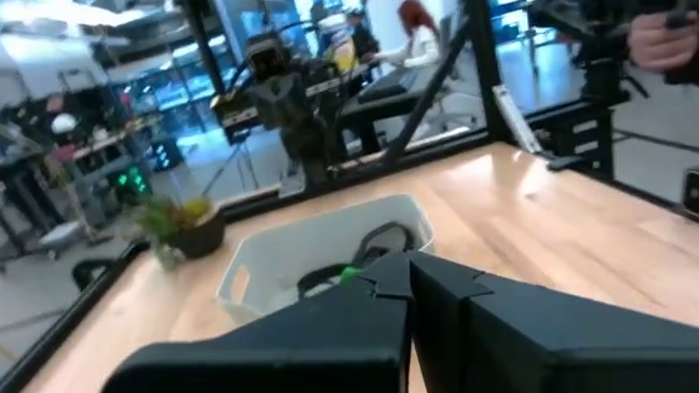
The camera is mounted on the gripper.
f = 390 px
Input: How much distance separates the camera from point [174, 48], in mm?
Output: around 4296 millimeters
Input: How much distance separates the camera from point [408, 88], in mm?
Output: around 1151 millimeters
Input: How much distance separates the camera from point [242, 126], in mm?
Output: around 558 millimeters
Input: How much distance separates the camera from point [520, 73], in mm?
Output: around 3731 millimeters
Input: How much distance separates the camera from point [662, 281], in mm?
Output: around 313 millimeters
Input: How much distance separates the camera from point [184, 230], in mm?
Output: around 603 millimeters
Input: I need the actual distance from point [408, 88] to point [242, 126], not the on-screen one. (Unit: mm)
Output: around 711 millimeters
